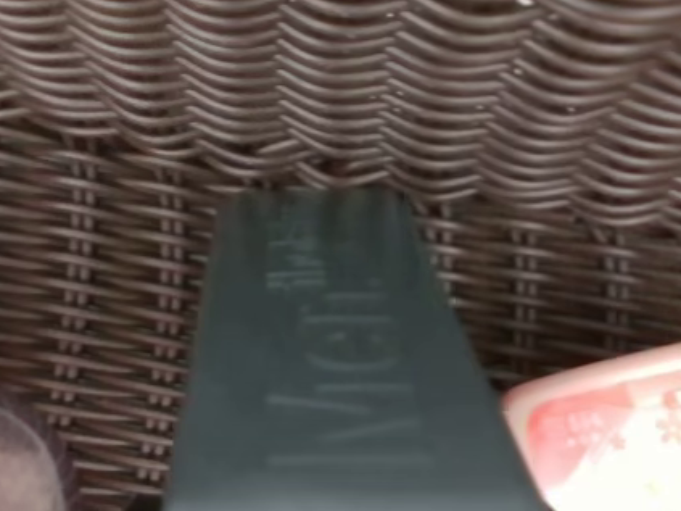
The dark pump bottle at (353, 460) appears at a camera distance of 8.5 centimetres.
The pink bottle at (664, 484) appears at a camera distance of 18.8 centimetres.
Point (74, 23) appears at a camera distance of 18.6 centimetres.
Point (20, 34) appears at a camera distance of 19.3 centimetres.
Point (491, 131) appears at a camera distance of 20.1 centimetres.
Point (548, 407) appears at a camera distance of 19.3 centimetres.
